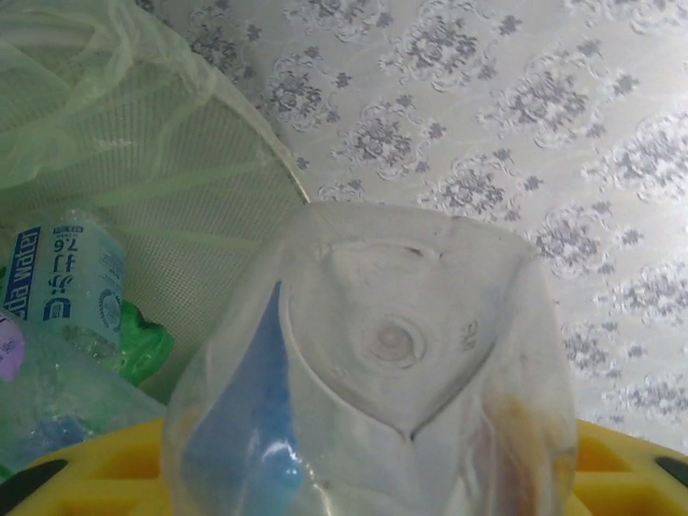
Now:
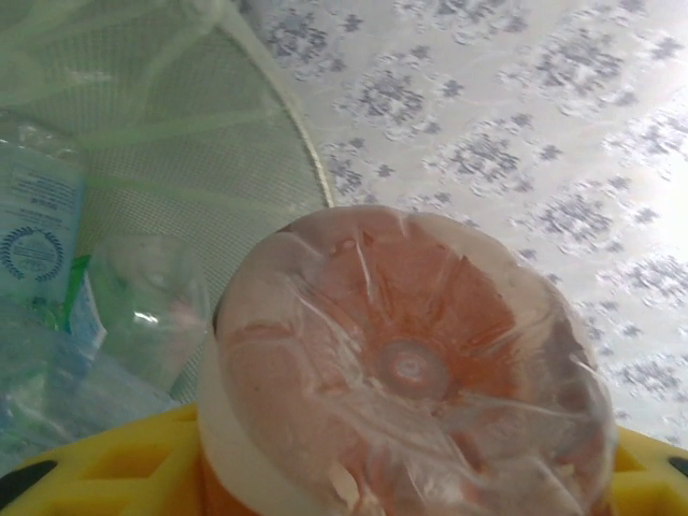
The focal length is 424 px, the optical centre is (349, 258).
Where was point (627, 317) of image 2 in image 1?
[629, 338]
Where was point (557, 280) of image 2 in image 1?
[555, 303]
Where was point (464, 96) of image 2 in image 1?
[448, 136]
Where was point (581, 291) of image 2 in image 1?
[579, 314]
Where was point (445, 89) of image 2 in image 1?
[430, 132]
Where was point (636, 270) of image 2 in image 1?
[631, 290]
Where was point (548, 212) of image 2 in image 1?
[538, 238]
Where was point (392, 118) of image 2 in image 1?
[385, 160]
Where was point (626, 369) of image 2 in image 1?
[637, 391]
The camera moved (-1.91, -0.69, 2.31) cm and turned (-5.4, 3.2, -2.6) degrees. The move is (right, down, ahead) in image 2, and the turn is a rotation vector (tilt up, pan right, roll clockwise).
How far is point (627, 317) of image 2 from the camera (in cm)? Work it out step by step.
Same point in image 1: (629, 338)
Lens distortion: small
Corrected for the turn = (629, 338) rotated by (5.4, -3.2, 2.6) degrees = (590, 307)
Disparity in x = 590 - 627 = -37 px
Pixels from centre = 590 - 349 = 241 px
Depth = (focal length · move right - pixels from centre · move ahead) / disparity = (424 · (-1.91) - 241 · 2.31) / (-37) = (-809.84 - 556.71) / (-37) = -1366.55 / (-37) = 36.9 cm
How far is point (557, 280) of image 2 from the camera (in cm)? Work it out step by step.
Same point in image 1: (555, 303)
Lens distortion: small
Corrected for the turn = (555, 303) rotated by (5.4, -3.2, 2.6) degrees = (524, 271)
Disparity in x = 524 - 557 = -33 px
Pixels from centre = 524 - 349 = 175 px
Depth = (focal length · move right - pixels from centre · move ahead) / disparity = (424 · (-1.91) - 175 · 2.31) / (-33) = (-809.84 - 404.25) / (-33) = -1214.09 / (-33) = 36.8 cm
